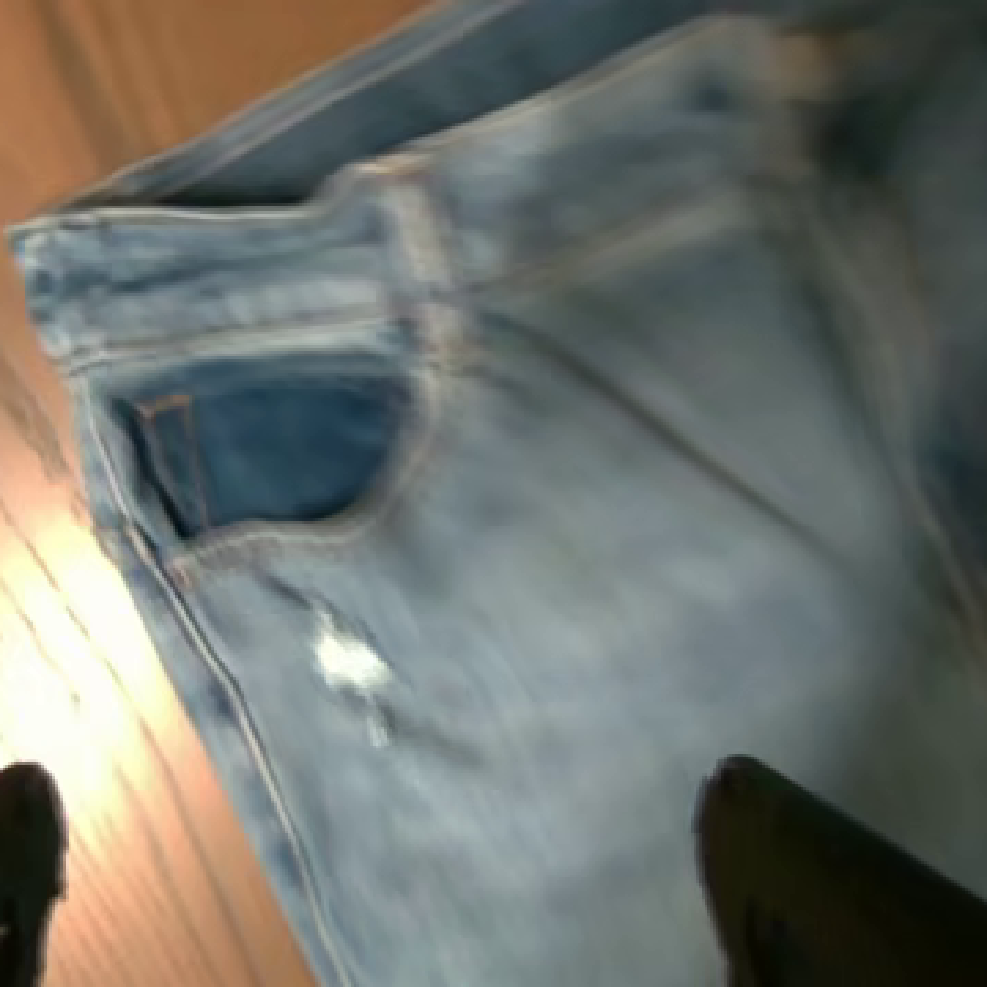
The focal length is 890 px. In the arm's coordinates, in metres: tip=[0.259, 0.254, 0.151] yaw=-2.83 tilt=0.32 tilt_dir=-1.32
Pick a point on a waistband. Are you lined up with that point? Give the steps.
Waistband: at (185, 256)
Spot straight below the gripper: (369, 536)
Gap right in the image ~ -0.051 m
Gap up in the image ~ 0.077 m
Image right, in the arm's axes = (cos(yaw), sin(yaw)) = (cos(-2.83), sin(-2.83)) = (-0.952, -0.307)
Image up, in the arm's axes = (-sin(yaw), cos(yaw)) = (0.307, -0.952)
Move = gap right * image right + gap up * image up = -0.051 * (-0.952, -0.307) + 0.077 * (0.307, -0.952) = (0.072, -0.058) m
Target = tip + move = (0.259, 0.254) + (0.072, -0.058) = (0.331, 0.196) m
Distance to move = sqrt(0.072**2 + (-0.058)**2) = 0.092 m
Lined up (within 0.02 m)? 0.092 >= 0.02, so no
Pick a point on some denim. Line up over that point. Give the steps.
Denim: at (653, 357)
Spot straight below the gripper: (369, 536)
Gap right in the image ~ 0.078 m
Gap up in the image ~ 0.052 m
Image right, in the arm's axes = (cos(yaw), sin(yaw)) = (cos(-2.83), sin(-2.83)) = (-0.952, -0.307)
Image up, in the arm's axes = (-sin(yaw), cos(yaw)) = (0.307, -0.952)
Move = gap right * image right + gap up * image up = 0.078 * (-0.952, -0.307) + 0.052 * (0.307, -0.952) = (-0.058, -0.073) m
Target = tip + move = (0.259, 0.254) + (-0.058, -0.073) = (0.201, 0.181) m
Distance to move = sqrt((-0.058)**2 + (-0.073)**2) = 0.093 m
Lined up before moving (within 0.02 m)? 0.093 >= 0.02, so no
